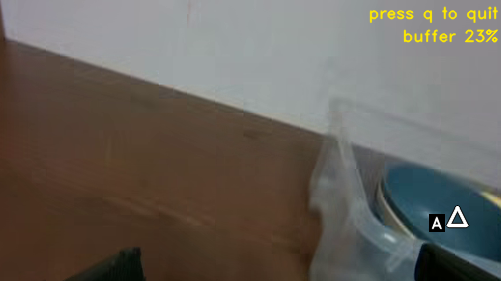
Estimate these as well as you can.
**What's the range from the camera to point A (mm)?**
365 mm.

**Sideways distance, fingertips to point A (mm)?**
Right 237 mm.

